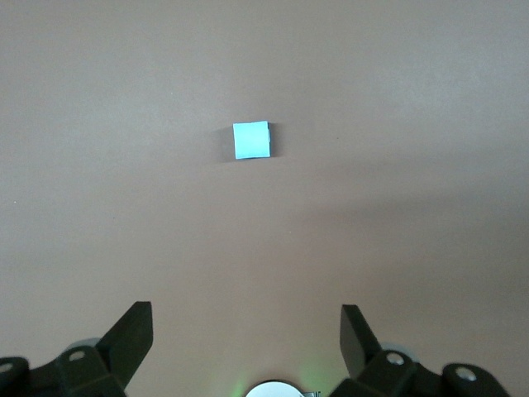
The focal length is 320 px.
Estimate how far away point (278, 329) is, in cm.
68.1
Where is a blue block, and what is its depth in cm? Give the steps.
Location: (252, 136)
Edges: (250, 122), (253, 157)
Size in the image = √((253 - 250)² + (157 - 122)²) = 35 px
True size ≈ 5.8 cm
Depth = focal length × true size / size in the image = 320 × 5.8 / 35 = 53.0 cm
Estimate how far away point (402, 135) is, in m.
0.603
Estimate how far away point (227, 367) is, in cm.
69.9
